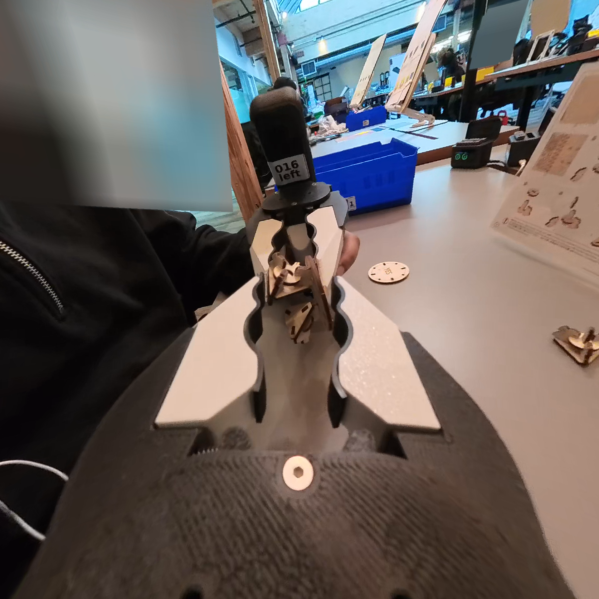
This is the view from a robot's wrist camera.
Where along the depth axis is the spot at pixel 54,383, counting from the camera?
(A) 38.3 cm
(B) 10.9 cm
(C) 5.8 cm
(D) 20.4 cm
D
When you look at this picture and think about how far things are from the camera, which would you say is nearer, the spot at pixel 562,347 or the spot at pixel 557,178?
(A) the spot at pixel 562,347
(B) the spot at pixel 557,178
A
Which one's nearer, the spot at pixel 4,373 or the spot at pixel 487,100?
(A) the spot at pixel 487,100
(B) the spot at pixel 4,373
B
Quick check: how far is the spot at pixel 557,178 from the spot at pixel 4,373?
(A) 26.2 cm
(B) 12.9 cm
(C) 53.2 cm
C
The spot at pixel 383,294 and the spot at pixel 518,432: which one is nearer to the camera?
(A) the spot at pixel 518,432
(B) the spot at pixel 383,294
A
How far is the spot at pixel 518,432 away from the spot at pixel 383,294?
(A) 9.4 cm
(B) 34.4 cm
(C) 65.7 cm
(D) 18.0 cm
D
